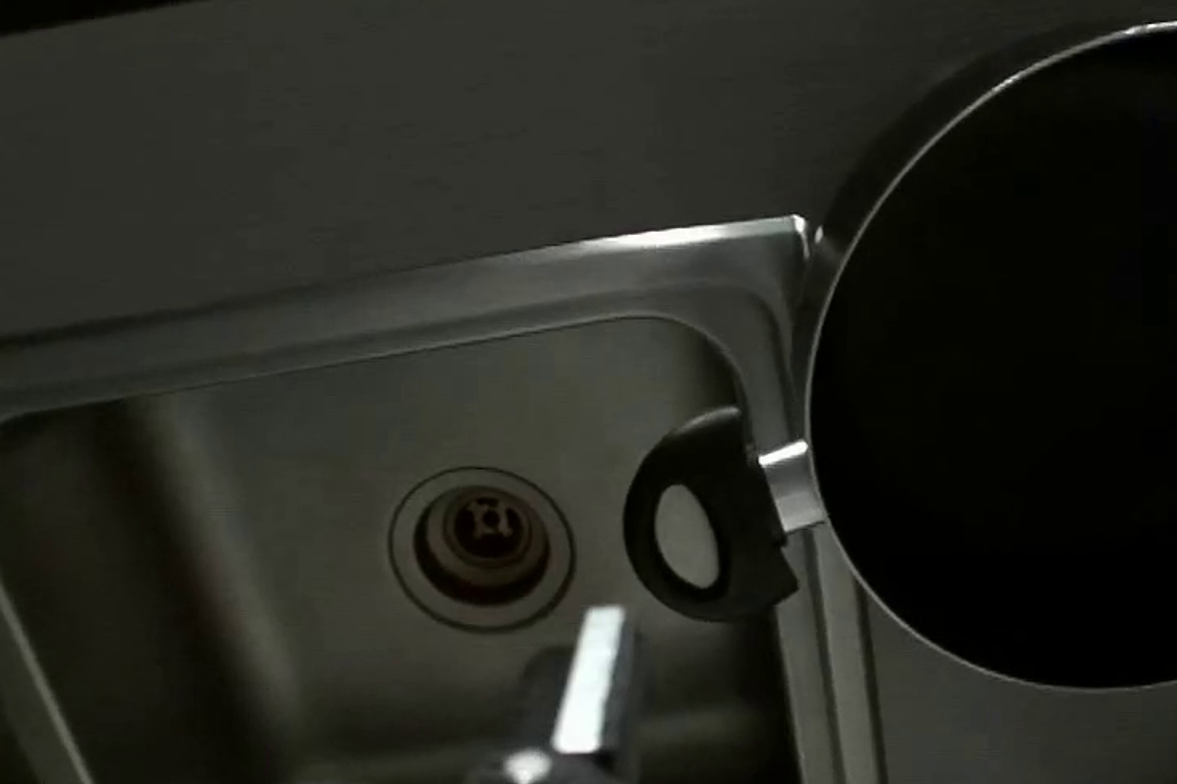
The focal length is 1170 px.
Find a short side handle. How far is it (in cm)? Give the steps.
Location: (701, 459)
Endpoints: (669, 433), (731, 619)
Apparent size = √((731 − 669)² + (619 − 433)²) = 196 px
Actual size ≈ 7.8 cm
Depth = focal length × actual size / apparent size = 1170 × 7.8 / 196 = 46.6 cm
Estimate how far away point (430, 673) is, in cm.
80.2
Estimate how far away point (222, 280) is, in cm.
50.2
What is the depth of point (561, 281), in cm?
50.4
